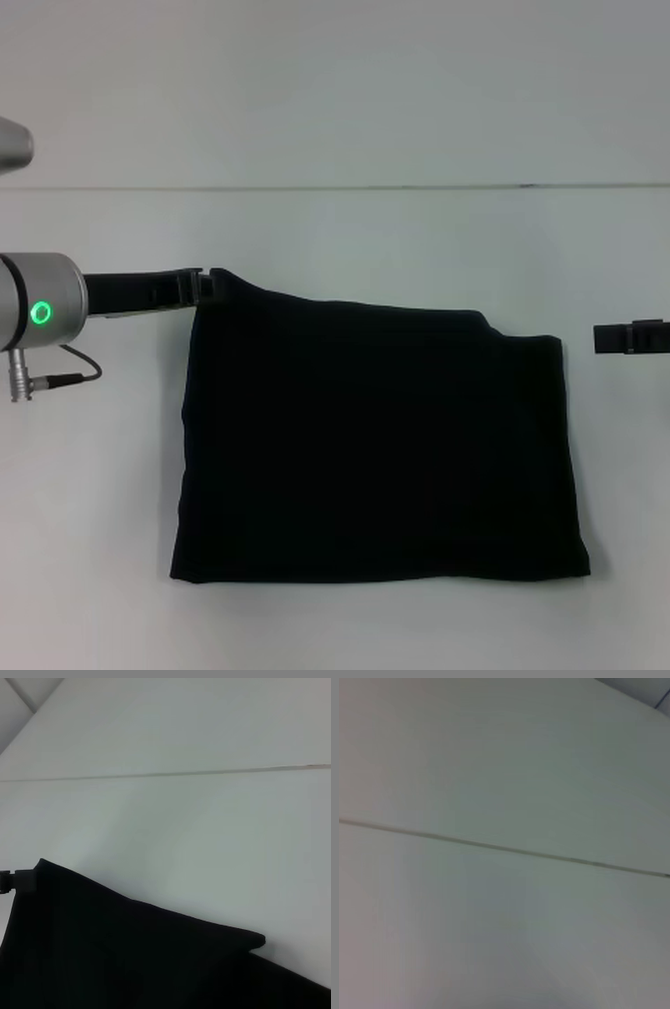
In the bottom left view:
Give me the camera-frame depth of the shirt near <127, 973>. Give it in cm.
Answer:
about 36.5 centimeters
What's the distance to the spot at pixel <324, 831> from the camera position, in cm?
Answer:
about 37.3 centimeters
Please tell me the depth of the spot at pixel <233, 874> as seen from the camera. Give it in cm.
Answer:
about 39.1 centimeters
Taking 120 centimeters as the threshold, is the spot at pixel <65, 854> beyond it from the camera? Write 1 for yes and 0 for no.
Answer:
0
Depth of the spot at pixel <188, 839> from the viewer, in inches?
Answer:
about 17.6 inches
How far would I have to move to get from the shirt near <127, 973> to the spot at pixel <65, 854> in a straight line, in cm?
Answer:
about 20.8 centimeters
